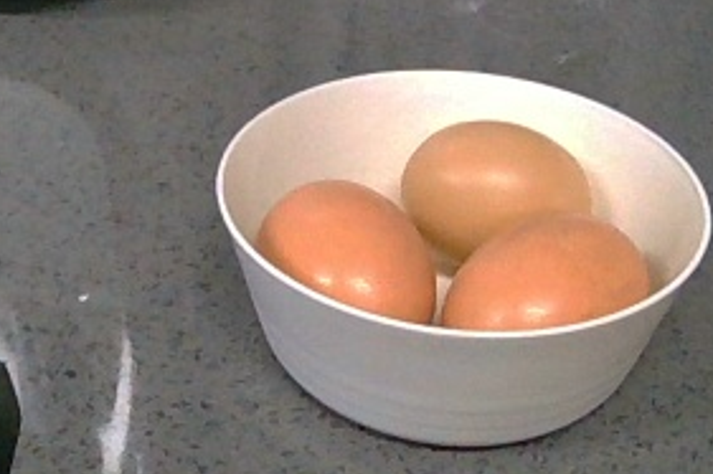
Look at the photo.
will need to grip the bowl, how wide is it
10.5 centimetres.
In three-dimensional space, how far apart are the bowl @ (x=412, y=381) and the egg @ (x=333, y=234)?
4.1 centimetres.
